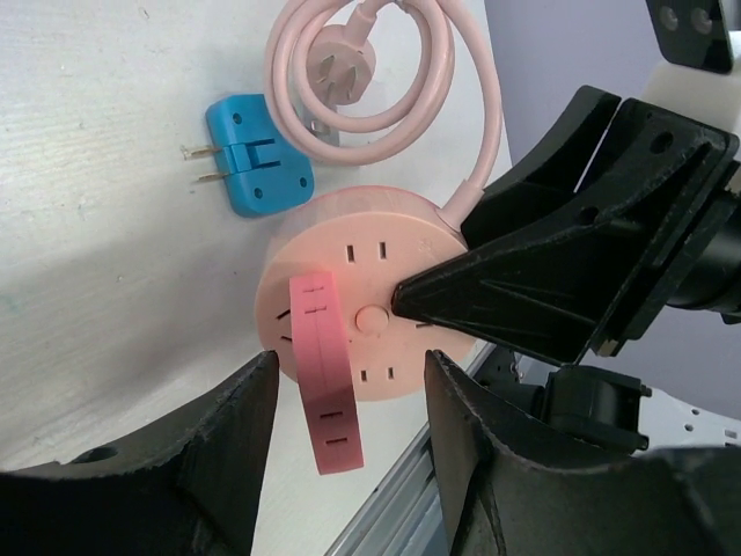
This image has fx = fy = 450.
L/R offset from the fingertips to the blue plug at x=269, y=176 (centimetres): left by 5.2
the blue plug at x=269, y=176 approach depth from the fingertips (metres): 0.132
